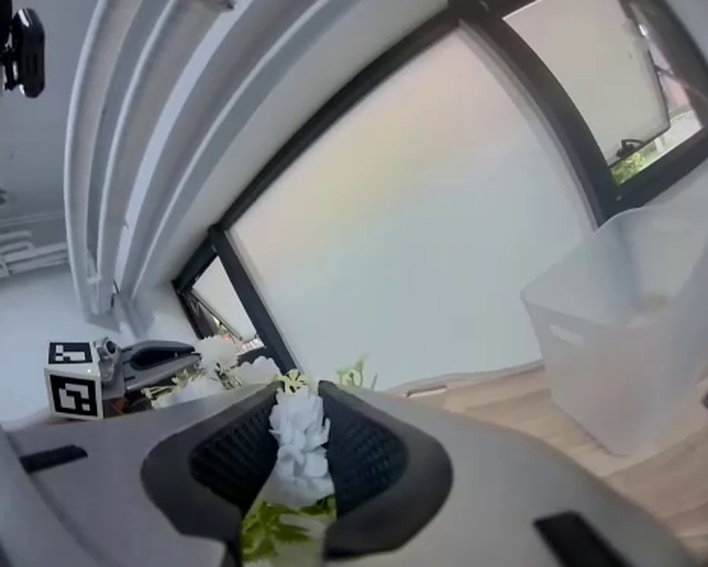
Is the surface at (294, 417) nearer the camera than the surface at (197, 67), or is it the reverse? Answer: the surface at (294, 417)
Which one's nearer, the surface at (404, 370) or the surface at (185, 85)? Answer: the surface at (185, 85)
I need the actual distance from the surface at (123, 138) to the surface at (185, 85), not the on-screen one. Answer: 31.2 centimetres
What's the z-distance of the surface at (123, 138) from the camera? Answer: 46.8 centimetres
Can you tell if the surface at (96, 310) is closer to the camera than the surface at (167, 97)? Answer: nope
